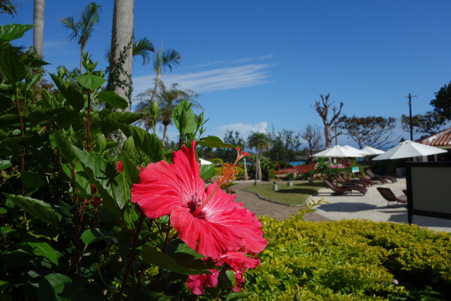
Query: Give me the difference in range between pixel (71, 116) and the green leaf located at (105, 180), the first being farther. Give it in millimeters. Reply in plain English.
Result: Pixel (71, 116) is 122 mm farther back.
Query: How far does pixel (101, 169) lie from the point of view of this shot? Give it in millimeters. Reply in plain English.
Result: Estimated at 408 mm.
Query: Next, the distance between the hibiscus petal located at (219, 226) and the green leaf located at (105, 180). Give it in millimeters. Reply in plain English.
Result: They're about 142 mm apart.
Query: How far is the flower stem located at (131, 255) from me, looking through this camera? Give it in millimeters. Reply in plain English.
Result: Approximately 388 mm.
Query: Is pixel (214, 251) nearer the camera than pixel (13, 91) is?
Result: yes
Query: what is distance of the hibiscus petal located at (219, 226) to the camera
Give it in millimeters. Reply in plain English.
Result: It's roughly 369 mm from the lens.
